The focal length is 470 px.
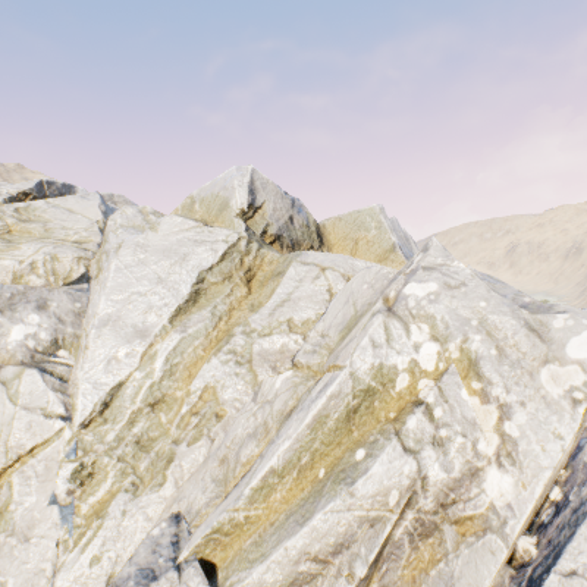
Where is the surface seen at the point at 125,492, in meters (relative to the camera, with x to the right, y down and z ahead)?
(-3.92, 4.62, 12.35)

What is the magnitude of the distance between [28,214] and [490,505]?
75.9ft

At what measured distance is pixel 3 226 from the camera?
21638 millimetres

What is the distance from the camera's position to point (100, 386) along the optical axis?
13630mm

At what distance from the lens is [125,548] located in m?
11.6

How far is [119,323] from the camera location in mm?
14758

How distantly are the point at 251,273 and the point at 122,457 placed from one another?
21.8ft

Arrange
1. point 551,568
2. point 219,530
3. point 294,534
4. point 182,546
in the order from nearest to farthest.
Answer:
point 551,568 → point 294,534 → point 219,530 → point 182,546

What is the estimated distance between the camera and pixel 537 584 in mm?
6183

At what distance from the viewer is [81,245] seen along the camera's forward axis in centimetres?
2032

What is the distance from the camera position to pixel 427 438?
7.67 metres

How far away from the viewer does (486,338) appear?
8552 millimetres

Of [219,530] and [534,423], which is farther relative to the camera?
[219,530]

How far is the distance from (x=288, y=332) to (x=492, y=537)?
27.1ft

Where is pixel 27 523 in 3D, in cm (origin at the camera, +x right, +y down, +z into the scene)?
(-620, 529, 1255)

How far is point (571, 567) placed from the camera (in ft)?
19.9

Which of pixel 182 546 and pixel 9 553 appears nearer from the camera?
pixel 182 546

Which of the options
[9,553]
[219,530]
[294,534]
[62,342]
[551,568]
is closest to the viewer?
[551,568]

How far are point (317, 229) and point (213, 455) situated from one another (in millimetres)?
11768

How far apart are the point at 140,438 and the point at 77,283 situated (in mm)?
8540

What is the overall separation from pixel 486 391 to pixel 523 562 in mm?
2343

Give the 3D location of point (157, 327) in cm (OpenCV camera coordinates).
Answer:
(-395, 92, 1458)

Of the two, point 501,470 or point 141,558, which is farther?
point 141,558
